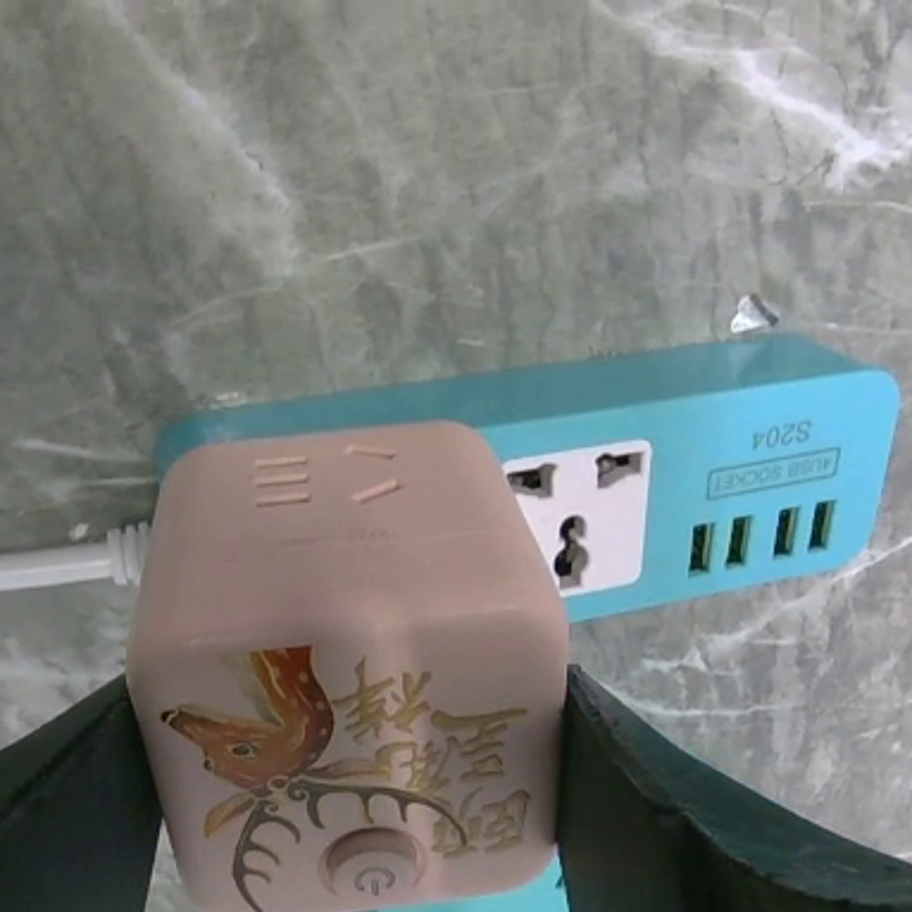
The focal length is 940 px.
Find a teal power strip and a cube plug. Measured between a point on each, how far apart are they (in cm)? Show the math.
Teal power strip: at (732, 453), depth ≈ 19.7 cm
Cube plug: at (351, 691), depth ≈ 11.7 cm
Offset in the image plane ≈ 8.6 cm
Depth offset = 19.7 − 11.7 = 8.0 cm
Straight-line distance = √(offset in the image plane² + depth offset²) = √(8.6² + 8.0²) = 11.7 cm
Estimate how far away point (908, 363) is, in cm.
23.7
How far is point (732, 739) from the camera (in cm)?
28.4
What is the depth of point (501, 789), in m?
0.129
